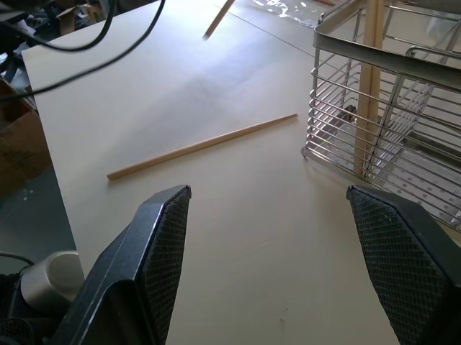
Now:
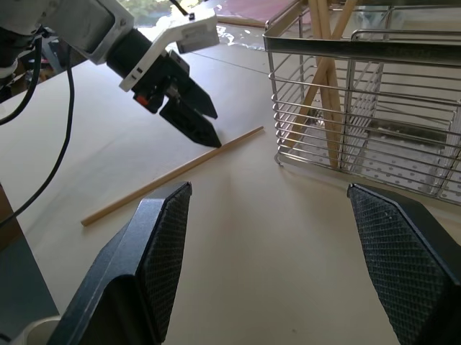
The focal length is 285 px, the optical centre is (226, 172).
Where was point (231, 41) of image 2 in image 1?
[284, 12]
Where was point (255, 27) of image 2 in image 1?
[313, 1]
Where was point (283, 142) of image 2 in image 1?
[312, 138]
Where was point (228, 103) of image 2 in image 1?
[267, 82]
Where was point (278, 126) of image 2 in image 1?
[310, 121]
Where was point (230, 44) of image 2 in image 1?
[282, 15]
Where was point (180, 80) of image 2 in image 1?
moved
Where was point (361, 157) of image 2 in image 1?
[387, 172]
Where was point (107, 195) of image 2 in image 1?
[135, 154]
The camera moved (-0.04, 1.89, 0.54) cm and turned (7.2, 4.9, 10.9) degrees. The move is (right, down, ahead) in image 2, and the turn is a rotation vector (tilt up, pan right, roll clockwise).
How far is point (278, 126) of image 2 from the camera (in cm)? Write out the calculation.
Same point in image 1: (310, 121)
Lens distortion: small
Without the rotation = (310, 121) rotated by (-7.2, -4.9, -10.9) degrees = (276, 146)
Disparity in y = 146 - 126 = 20 px
Pixels from centre = 146 - 172 = -26 px
Depth = (focal length × move down - pixels from centre × move ahead) / disparity = (285 × 1.89 - (-26) × 0.54) / 20 = (538.65 - (-14.04)) / 20 = 552.69 / 20 = 27.6 cm
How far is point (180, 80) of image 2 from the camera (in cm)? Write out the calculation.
Same point in image 1: it moved, so can't triangulate
Estimated depth ≈ 31.5 cm
